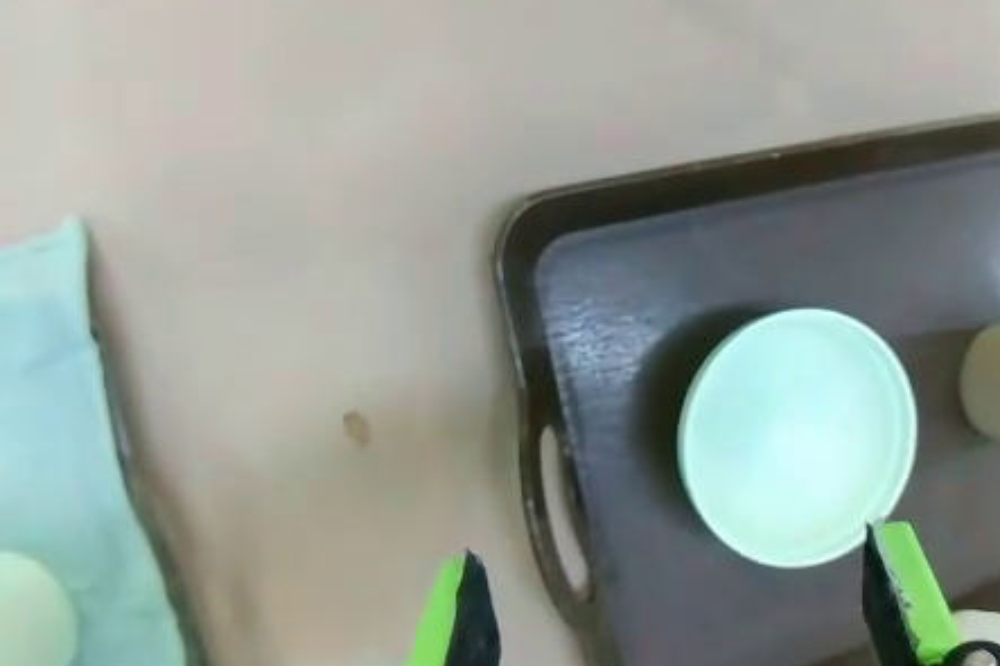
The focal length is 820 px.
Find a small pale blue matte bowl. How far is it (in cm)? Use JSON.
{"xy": [800, 414], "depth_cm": 38.6}
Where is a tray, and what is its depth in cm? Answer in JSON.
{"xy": [940, 233], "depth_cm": 44.0}
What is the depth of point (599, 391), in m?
0.38
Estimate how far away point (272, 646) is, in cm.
32.7
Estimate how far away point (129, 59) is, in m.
0.32
